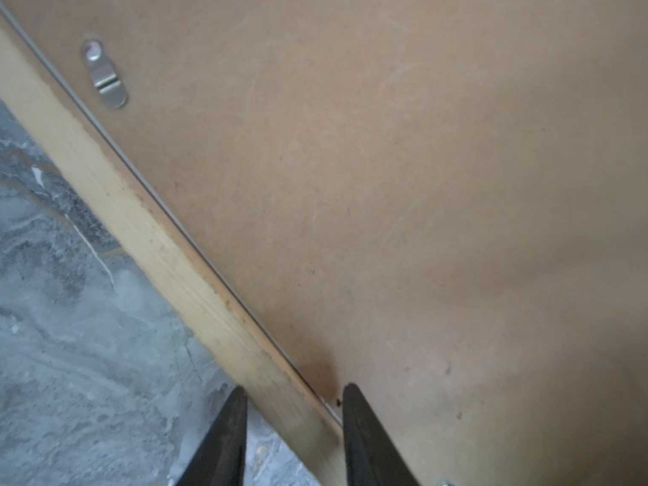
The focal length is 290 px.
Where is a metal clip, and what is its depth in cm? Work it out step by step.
Position in the image: (106, 81)
Endpoints: (85, 41), (120, 107)
Size in pixels = sqrt((120 - 85)^2 + (107 - 41)^2) = 75 px
Real size ≈ 2.6 cm
Depth = focal length * real size / size in pixels = 290 * 2.6 / 75 = 10.1 cm
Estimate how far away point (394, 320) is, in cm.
11.0
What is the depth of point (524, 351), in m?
0.113
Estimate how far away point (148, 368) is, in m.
0.111
